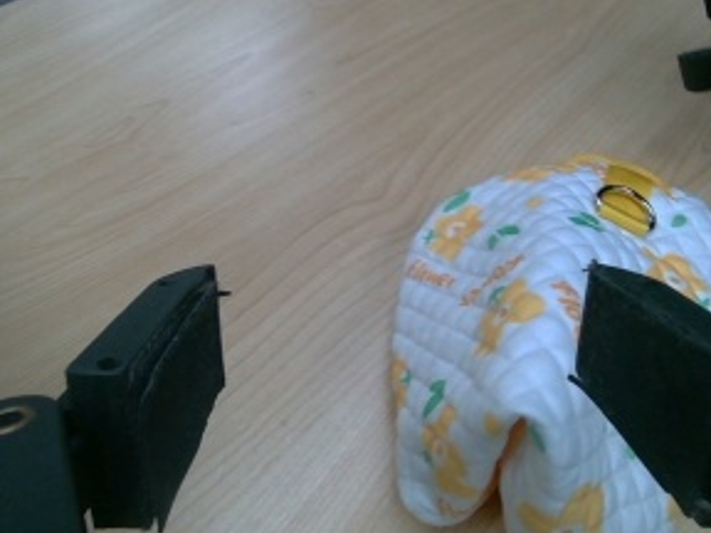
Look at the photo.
Q: Which one is more in the foreground, the surface at (327, 405) or the surface at (620, 70)?
A: the surface at (327, 405)
Q: Quick sanity check: the surface at (235, 386) more than 30cm out from the camera? Reply YES or NO.
A: NO
Q: Can you tell me which is farther away, the surface at (672, 307) or the surface at (391, 396)?
A: the surface at (391, 396)
Q: Is the surface at (45, 166) nearer than 20cm to the camera or not? Reply YES or NO.
A: NO
Q: Guess how far the surface at (386, 77) is from the lens.
A: 36.4cm
Q: need distance the surface at (391, 396) to the surface at (327, 405)
A: 2.9cm
